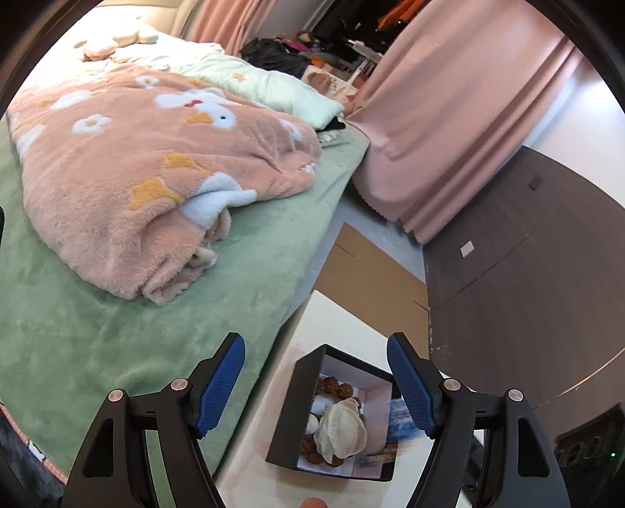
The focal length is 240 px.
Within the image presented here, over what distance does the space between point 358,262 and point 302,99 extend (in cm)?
82.1

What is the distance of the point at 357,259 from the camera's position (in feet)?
4.02

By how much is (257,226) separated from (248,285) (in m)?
0.11

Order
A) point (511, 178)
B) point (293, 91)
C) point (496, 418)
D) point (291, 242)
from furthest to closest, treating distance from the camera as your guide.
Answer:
point (511, 178)
point (293, 91)
point (291, 242)
point (496, 418)

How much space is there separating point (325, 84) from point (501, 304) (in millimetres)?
1626

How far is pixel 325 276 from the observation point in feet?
3.39

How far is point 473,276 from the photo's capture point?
1073 mm

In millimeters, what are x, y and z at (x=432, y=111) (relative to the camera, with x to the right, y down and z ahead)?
(701, -950, 1067)

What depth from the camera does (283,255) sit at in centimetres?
33.9

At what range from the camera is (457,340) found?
942 mm

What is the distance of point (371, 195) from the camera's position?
1460 mm

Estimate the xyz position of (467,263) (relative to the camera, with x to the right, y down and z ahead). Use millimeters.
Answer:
(865, -48, 1162)

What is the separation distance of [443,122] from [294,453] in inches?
62.99

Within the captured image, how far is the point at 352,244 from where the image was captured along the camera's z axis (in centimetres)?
128.5

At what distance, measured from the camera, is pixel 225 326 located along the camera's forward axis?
233 mm

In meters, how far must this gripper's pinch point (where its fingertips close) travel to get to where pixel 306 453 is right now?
0.14

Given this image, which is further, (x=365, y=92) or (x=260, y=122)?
(x=365, y=92)

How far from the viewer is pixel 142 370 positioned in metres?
0.16

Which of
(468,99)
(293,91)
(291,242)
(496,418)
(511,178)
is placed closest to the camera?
(496,418)

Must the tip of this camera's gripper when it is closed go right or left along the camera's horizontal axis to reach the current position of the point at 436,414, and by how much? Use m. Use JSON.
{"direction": "right", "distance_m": 0.041}

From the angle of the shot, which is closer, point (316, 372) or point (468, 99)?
point (316, 372)

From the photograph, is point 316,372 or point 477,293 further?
point 477,293

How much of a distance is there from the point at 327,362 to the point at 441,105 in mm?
1527

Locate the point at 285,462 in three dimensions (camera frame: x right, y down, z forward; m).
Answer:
(-0.022, 0.144, 0.140)

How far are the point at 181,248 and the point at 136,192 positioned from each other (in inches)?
2.94

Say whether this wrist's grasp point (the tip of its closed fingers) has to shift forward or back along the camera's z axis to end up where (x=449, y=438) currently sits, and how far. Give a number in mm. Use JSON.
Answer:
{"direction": "back", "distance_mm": 82}

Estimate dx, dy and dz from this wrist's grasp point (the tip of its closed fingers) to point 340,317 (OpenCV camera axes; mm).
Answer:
(36, 26, 191)
